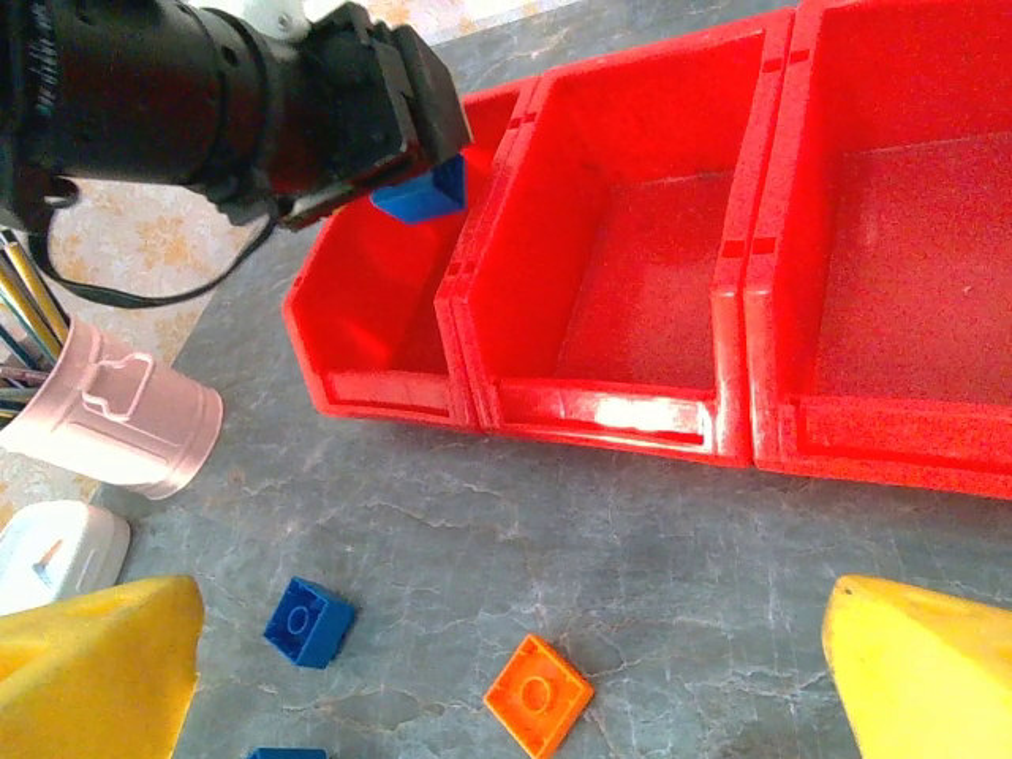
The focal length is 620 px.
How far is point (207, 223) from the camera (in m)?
0.63
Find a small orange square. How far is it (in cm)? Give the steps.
Location: (539, 694)
Edges: (504, 668), (570, 728)
Size in the image = √((570 - 504)² + (728 - 668)²) = 89 px
Physical size ≈ 3.3 cm
Depth = focal length · physical size / size in the image = 620 · 3.3 / 89 = 23.0 cm
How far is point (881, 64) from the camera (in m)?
0.24
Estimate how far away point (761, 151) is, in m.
0.22
